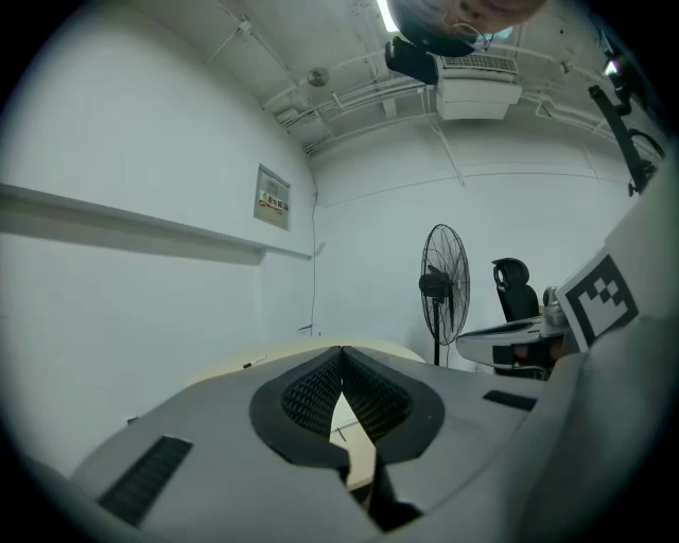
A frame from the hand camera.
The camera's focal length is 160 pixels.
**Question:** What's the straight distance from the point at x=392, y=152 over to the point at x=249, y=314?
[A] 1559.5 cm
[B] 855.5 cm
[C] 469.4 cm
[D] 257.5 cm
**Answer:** [D]

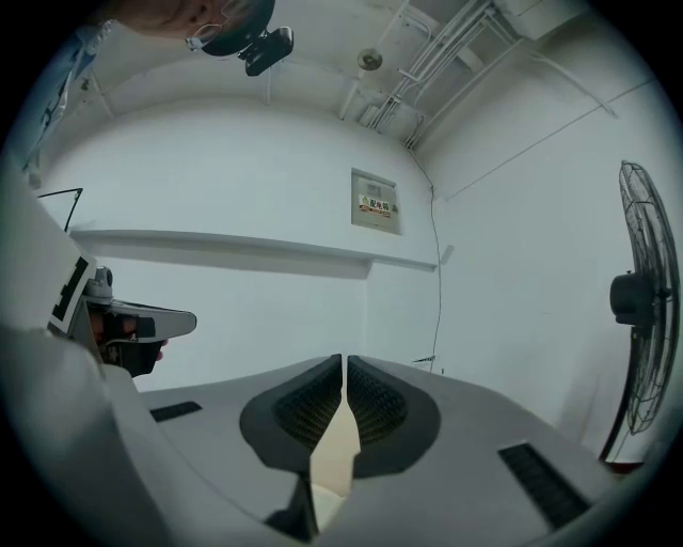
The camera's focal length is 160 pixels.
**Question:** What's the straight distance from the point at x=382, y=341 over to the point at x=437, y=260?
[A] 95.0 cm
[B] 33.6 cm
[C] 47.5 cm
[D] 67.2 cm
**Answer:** [A]

